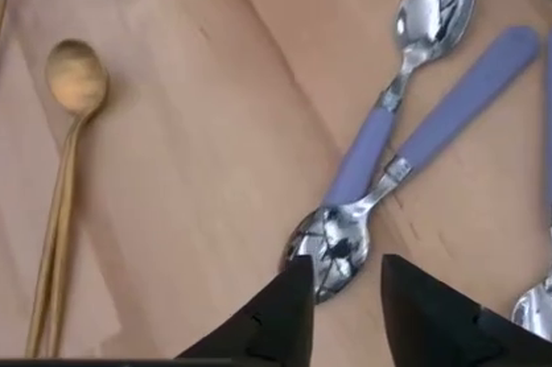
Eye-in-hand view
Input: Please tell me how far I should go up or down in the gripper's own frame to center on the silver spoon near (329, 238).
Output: down by 2.9 cm
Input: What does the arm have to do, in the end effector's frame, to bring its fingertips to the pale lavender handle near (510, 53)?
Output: right by 8.1 cm; up by 4.9 cm; forward by 11.2 cm
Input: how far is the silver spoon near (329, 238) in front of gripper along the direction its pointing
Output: 7.8 cm
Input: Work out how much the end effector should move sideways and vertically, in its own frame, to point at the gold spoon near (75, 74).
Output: left by 13.7 cm; up by 3.7 cm
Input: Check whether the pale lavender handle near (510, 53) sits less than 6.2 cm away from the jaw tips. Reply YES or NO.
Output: NO
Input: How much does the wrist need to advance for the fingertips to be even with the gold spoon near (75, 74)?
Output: 14.0 cm
